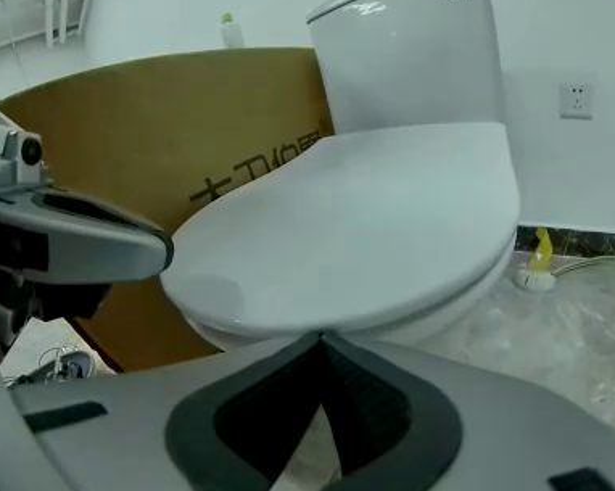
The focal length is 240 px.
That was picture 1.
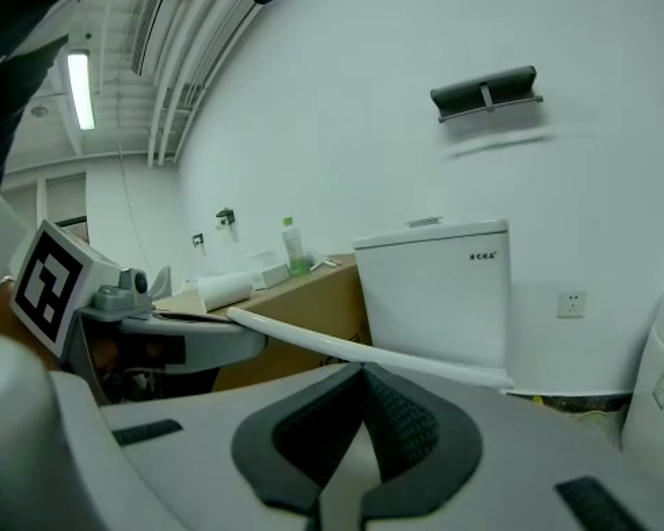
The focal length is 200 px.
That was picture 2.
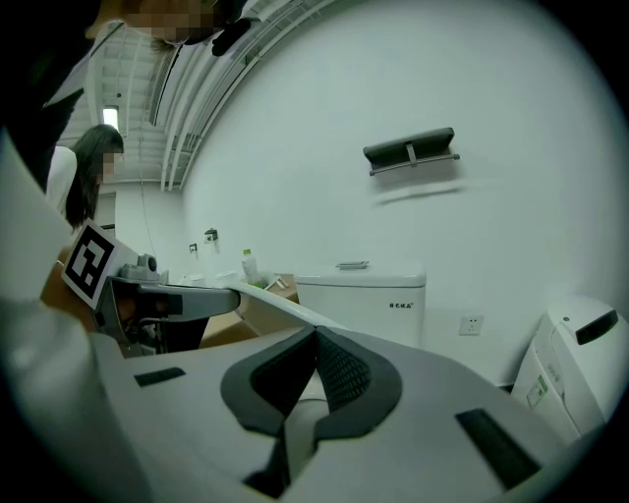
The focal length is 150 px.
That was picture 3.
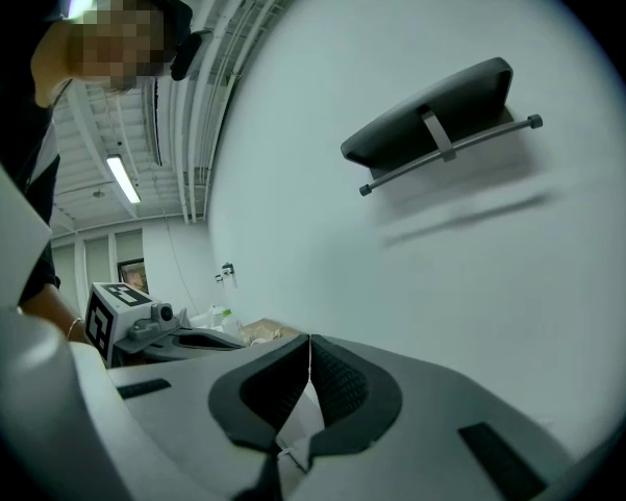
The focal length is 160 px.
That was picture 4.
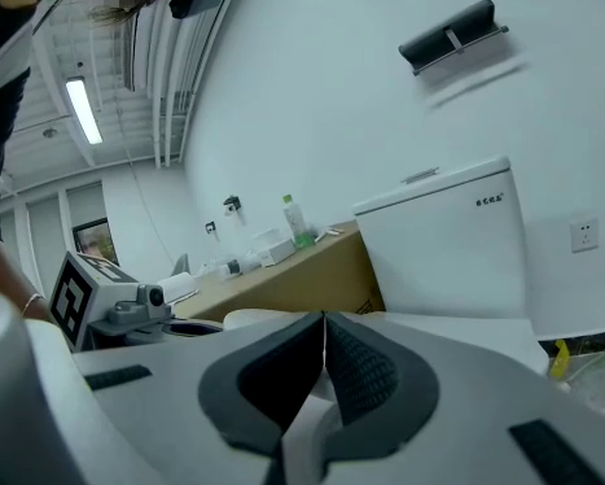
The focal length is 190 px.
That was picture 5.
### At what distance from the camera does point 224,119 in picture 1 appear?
350 millimetres

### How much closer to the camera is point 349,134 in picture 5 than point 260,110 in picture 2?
436 millimetres

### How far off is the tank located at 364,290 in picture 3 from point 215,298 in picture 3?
286 millimetres

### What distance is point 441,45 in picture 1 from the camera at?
280 millimetres

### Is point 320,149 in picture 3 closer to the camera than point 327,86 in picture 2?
yes

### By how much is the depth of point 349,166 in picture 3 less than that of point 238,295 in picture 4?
1011 millimetres

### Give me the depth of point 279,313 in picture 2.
400 millimetres

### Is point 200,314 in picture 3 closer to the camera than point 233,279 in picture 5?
yes

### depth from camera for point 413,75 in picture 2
490 millimetres

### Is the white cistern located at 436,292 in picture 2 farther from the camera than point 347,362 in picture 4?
yes

